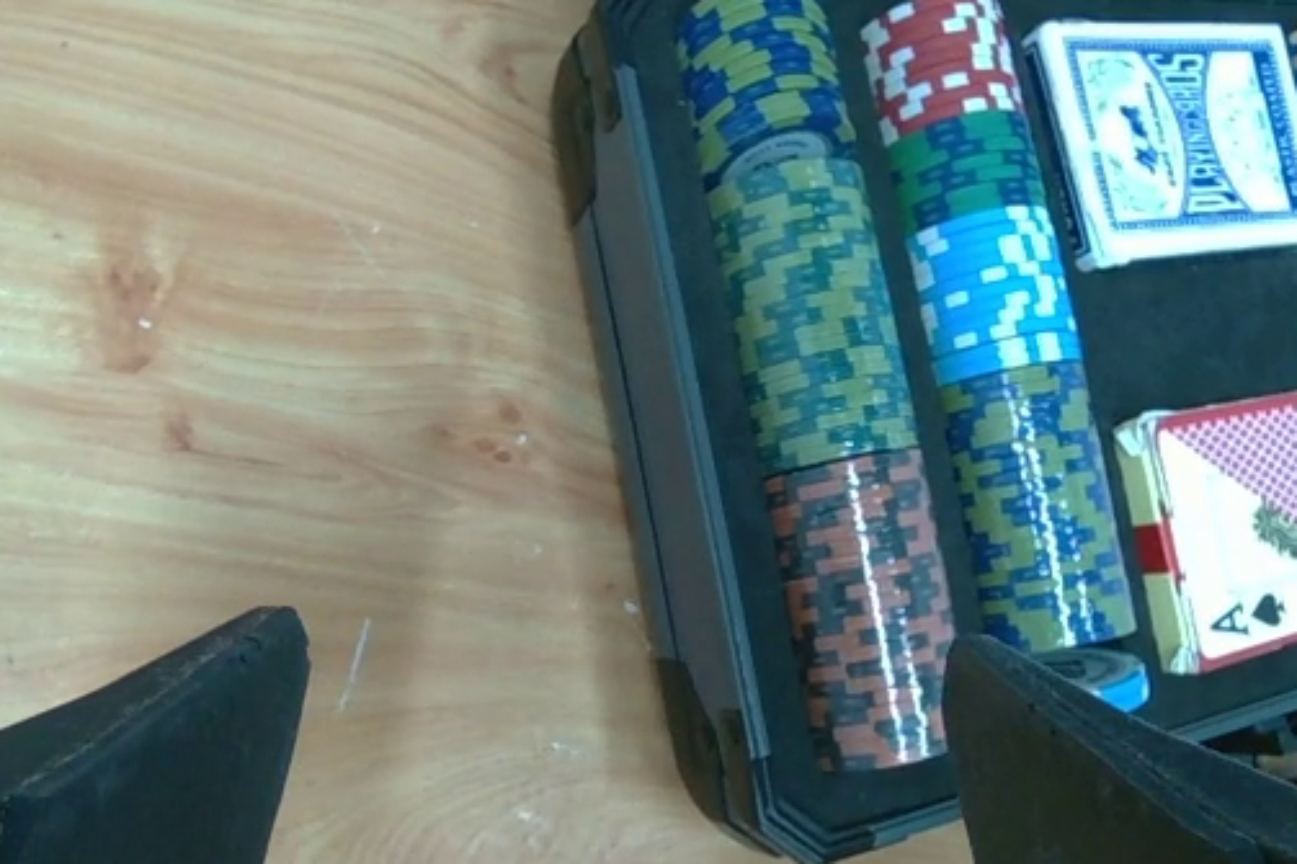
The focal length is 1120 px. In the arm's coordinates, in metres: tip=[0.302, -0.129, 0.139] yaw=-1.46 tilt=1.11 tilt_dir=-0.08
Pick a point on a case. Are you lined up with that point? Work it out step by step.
Case: pixel (1249, 323)
Going straight down, the gripper lands at: (430, 687)
Gap right in the image ≈ 0.212 m
Gap up in the image ≈ 0.106 m
Image right, in the arm's axes = (cos(yaw), sin(yaw)) = (cos(-1.46), sin(-1.46)) = (0.111, -0.994)
Image up, in the arm's axes = (-sin(yaw), cos(yaw)) = (0.994, 0.111)
Move = gap right × image right + gap up × image up = 0.212 × (0.111, -0.994) + 0.106 × (0.994, 0.111) = (0.129, -0.199) m
Target = tip + move = (0.302, -0.129) + (0.129, -0.199) = (0.431, -0.328) m
Distance to move = √(0.129² + (-0.199)²) = 0.237 m
Lined up (within 0.02 m)? 0.237 ≥ 0.02, so no
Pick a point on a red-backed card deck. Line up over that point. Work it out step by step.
Red-backed card deck: pixel (1257, 475)
Going straight down, the gripper lands at: (430, 687)
Gap right in the image ≈ 0.200 m
Gap up in the image ≈ 0.059 m
Image right, in the arm's axes = (cos(yaw), sin(yaw)) = (cos(-1.46), sin(-1.46)) = (0.111, -0.994)
Image up, in the arm's axes = (-sin(yaw), cos(yaw)) = (0.994, 0.111)
Move = gap right × image right + gap up × image up = 0.200 × (0.111, -0.994) + 0.059 × (0.994, 0.111) = (0.081, -0.192) m
Target = tip + move = (0.302, -0.129) + (0.081, -0.192) = (0.383, -0.321) m
Distance to move = √(0.081² + (-0.192)²) = 0.208 m
Lined up before the move (within 0.02 m)? 0.208 ≥ 0.02, so no
